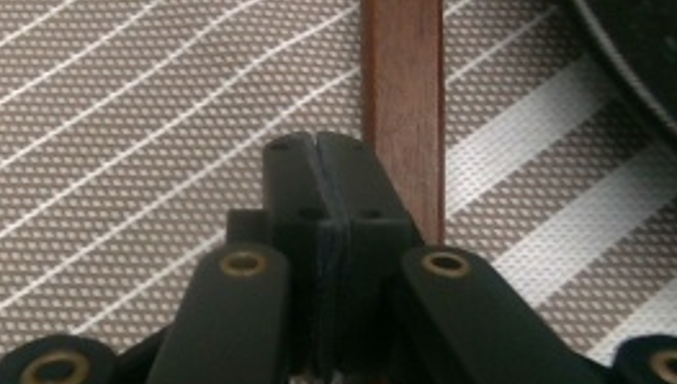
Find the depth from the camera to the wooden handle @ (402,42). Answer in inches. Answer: I'd say 4.6 inches.
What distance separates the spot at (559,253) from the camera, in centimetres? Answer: Around 11.1 centimetres.
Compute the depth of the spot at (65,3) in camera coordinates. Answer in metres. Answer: Depth: 0.119 metres.
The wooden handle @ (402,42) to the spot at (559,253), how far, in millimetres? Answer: Roughly 51 millimetres.
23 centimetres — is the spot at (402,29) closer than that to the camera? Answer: yes
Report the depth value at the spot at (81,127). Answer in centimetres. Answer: 11.1 centimetres.
